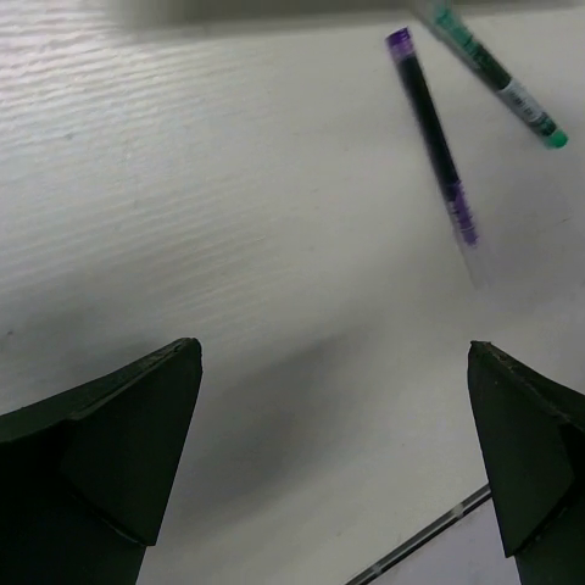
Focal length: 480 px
the dark purple pen near (400, 42) lateral offset (meters; count right as positive) = 0.028
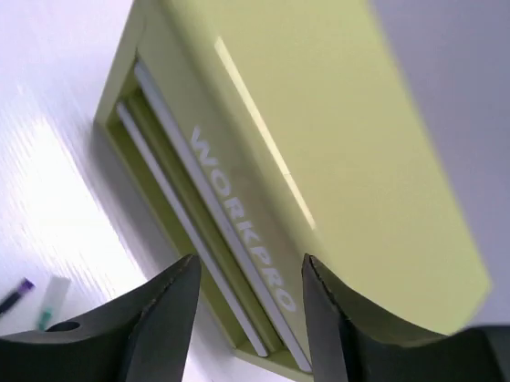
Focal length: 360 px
the dark purple pen near (25, 286) lateral offset (meters; positive means right) = -0.189
